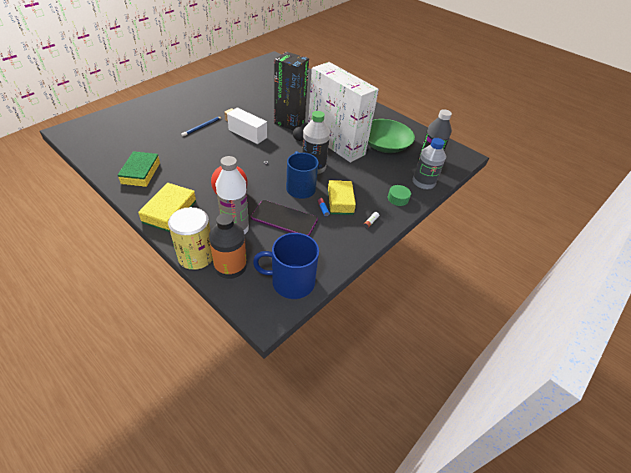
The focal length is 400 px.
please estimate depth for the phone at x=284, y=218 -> 91.9 cm
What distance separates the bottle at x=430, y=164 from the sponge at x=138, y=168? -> 71.3 cm
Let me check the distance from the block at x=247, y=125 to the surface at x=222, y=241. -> 49.1 cm
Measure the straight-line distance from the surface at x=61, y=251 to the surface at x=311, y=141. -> 154.6 cm
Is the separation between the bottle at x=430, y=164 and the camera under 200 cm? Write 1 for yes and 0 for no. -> 1
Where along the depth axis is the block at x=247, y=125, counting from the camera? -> 110.5 cm
